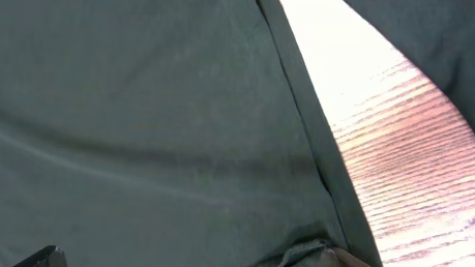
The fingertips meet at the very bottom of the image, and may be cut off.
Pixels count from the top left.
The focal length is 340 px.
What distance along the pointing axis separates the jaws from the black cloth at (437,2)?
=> 10.9 centimeters
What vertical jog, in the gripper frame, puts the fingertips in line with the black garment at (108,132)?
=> 3.8 centimeters down
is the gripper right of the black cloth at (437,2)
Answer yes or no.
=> no
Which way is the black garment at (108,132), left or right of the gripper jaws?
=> left
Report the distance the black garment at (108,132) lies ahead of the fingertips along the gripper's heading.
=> 18.5 centimeters
